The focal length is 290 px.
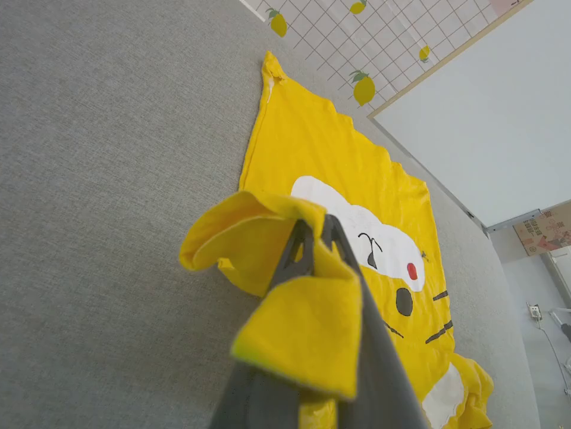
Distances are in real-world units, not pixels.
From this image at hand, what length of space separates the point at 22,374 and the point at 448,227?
0.578 metres

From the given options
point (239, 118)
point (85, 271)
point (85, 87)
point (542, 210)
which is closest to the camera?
point (85, 271)

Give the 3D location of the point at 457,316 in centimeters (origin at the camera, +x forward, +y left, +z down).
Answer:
(40.5, -24.8, 14.8)

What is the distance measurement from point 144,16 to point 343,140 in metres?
0.248

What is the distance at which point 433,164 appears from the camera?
1.373 meters

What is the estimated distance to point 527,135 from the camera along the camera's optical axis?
45.10 inches

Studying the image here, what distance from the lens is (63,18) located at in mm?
216

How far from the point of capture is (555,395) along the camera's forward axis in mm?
1671

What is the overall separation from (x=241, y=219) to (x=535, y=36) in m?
1.274

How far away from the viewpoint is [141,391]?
6.99 inches

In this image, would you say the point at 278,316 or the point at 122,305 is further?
the point at 122,305

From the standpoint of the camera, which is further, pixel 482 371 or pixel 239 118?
pixel 482 371

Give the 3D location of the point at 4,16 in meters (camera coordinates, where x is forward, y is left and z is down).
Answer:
(0.192, 0.191, -0.134)

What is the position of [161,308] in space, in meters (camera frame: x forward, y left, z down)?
(0.194, 0.080, 0.061)

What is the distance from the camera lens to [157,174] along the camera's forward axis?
0.713ft

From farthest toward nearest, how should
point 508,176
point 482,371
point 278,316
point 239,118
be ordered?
point 508,176, point 482,371, point 239,118, point 278,316

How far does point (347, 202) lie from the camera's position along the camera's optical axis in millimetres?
332

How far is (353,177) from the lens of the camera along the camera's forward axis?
35.8cm

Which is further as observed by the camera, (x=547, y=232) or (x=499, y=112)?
(x=547, y=232)

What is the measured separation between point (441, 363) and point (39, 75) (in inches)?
17.41

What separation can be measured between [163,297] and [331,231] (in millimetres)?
148

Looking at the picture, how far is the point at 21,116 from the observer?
7.09 inches

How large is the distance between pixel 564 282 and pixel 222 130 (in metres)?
3.921
